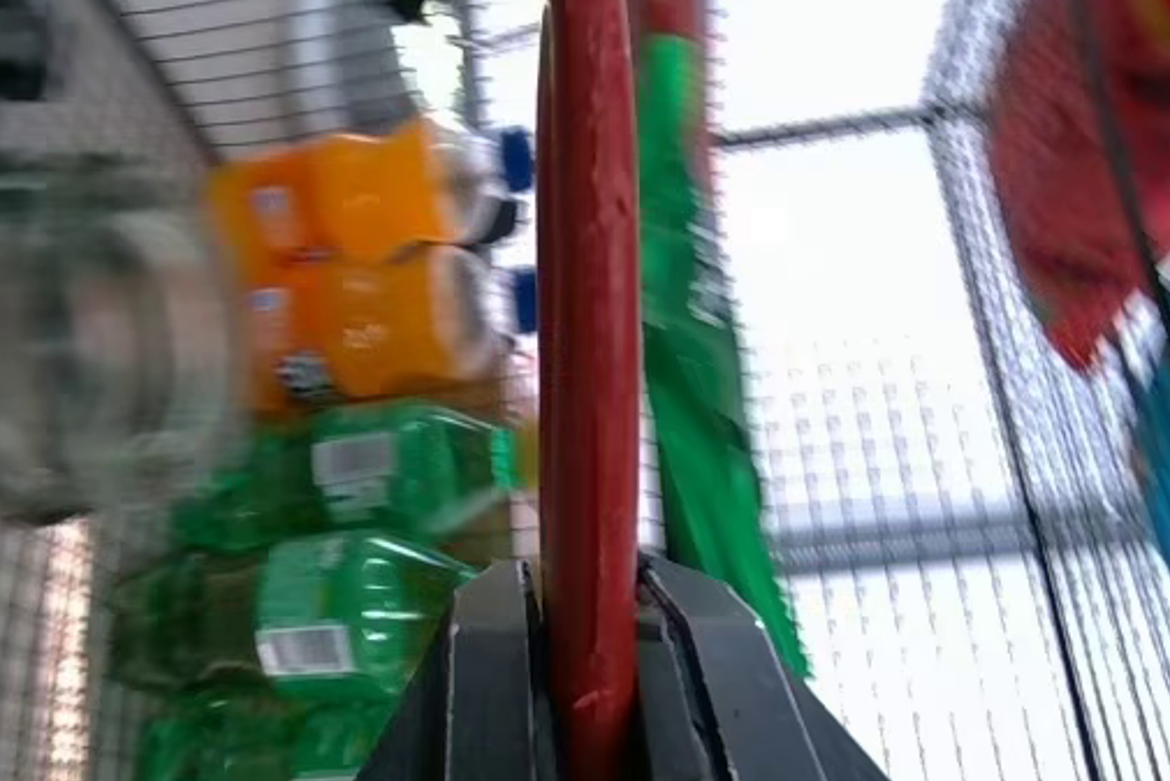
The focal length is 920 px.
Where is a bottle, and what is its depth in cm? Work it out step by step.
Location: (330, 619)
Opposite edges: (291, 541), (291, 698)
Span in the image = 698 - 541 = 157 px
Physical span ≈ 5.9 cm
Distance = focal length · physical span / span in the image = 920 · 5.9 / 157 = 34.6 cm
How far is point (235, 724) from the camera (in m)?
0.342
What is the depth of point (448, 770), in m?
0.063
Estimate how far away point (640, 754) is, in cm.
6.6
